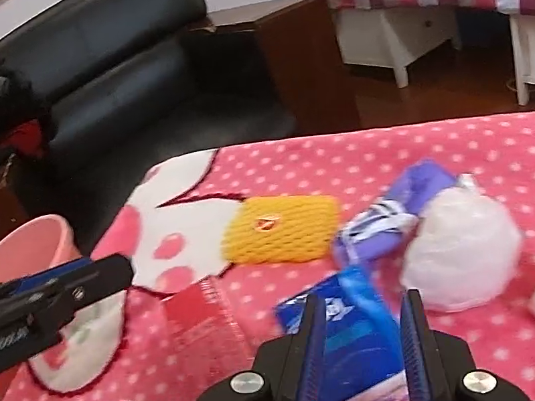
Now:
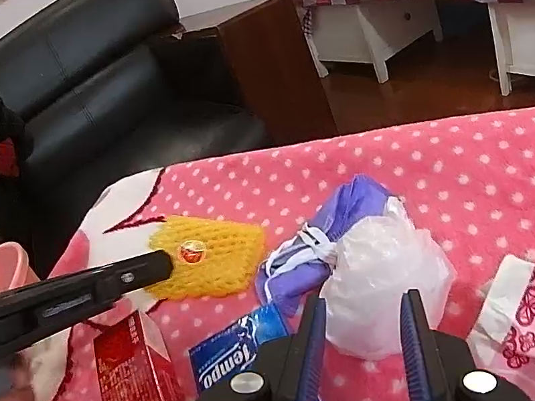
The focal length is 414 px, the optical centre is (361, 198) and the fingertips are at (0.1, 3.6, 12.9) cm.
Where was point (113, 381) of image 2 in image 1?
[190, 340]
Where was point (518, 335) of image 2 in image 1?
out of view
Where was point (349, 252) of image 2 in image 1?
[441, 214]
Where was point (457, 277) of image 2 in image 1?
[523, 243]
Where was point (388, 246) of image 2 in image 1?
[474, 209]
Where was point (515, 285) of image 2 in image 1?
out of view
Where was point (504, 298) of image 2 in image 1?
out of view
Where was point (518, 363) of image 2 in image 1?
out of view
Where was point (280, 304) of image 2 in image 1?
[361, 267]
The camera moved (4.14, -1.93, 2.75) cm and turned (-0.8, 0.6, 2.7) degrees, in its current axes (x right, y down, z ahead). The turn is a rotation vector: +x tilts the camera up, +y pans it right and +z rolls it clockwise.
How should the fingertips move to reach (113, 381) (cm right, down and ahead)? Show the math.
Same point in image 1: (190, 340)
Lens distortion: too large to triangulate
Depth by eye ≈ 17.9 cm
Right of the camera ≈ -13.5 cm
Down from the camera ≈ 10.0 cm
From the fingertips = (right, down, depth) − fingertips = (-13.5, 10.0, 17.9) − (0.1, 3.6, 12.9) = (-13.6, 6.4, 5.0) cm
Is that point where the fingertips would close? no
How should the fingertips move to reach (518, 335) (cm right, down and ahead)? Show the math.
Same point in image 1: out of view, so can't triangulate
Depth by eye ≈ 14.4 cm
Right of the camera ≈ 6.0 cm
Down from the camera ≈ 5.3 cm
From the fingertips = (right, down, depth) − fingertips = (6.0, 5.3, 14.4) − (0.1, 3.6, 12.9) = (5.9, 1.7, 1.5) cm
Is that point where the fingertips would close? no
